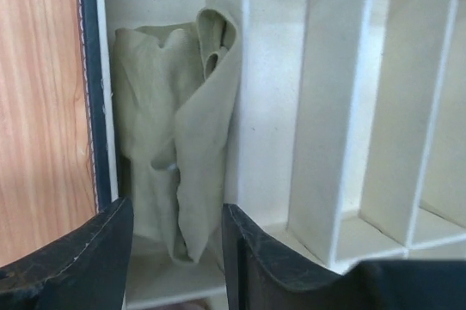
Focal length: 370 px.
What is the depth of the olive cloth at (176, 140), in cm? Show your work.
True span ≈ 9.9 cm
Opposite edges: (176, 25), (176, 261)
Apparent span = 261 - 25 = 236 px
Distance = focal length * true span / apparent span = 370 * 9.9 / 236 = 15.5 cm
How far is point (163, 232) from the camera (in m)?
0.162
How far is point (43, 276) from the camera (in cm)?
7.8
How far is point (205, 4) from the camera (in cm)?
18.9
